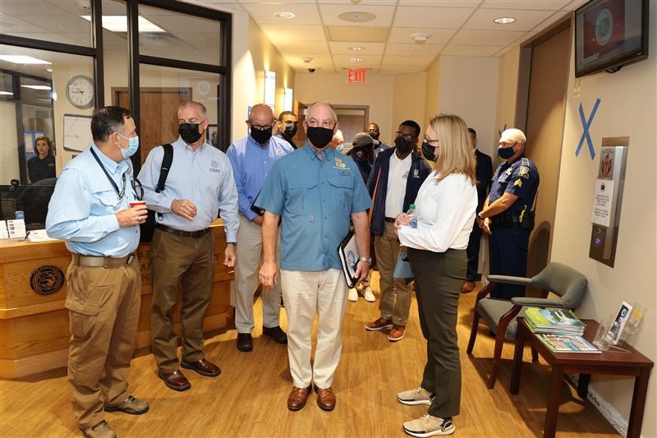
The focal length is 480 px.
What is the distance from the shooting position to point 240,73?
4.84m

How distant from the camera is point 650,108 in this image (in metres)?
2.57

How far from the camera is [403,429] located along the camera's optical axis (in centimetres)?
267

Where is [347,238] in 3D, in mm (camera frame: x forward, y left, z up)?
(2709, -109, -111)

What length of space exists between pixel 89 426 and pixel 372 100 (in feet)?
24.3

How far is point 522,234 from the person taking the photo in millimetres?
4133

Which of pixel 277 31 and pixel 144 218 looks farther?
pixel 277 31

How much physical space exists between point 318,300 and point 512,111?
13.4 feet

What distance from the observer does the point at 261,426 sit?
266cm

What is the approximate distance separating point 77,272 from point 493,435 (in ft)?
7.80

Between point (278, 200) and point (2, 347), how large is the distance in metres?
2.09

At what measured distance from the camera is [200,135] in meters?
3.01

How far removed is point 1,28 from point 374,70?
5887 millimetres

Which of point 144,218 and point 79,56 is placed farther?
point 79,56

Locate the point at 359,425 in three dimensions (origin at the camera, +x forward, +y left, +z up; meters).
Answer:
(2.71, -0.17, -1.16)

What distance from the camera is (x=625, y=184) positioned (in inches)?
109

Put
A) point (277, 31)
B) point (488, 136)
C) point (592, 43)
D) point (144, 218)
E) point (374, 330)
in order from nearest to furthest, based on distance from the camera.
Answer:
point (144, 218)
point (592, 43)
point (374, 330)
point (277, 31)
point (488, 136)

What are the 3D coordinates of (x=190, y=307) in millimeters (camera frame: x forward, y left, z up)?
(3197, 920, -590)

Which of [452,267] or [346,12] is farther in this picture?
[346,12]

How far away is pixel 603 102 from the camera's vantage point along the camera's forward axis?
3.14 meters

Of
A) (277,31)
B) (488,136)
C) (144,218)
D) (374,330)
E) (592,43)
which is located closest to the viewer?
(144,218)

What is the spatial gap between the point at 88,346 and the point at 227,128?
2918 mm

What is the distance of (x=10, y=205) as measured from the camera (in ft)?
11.4
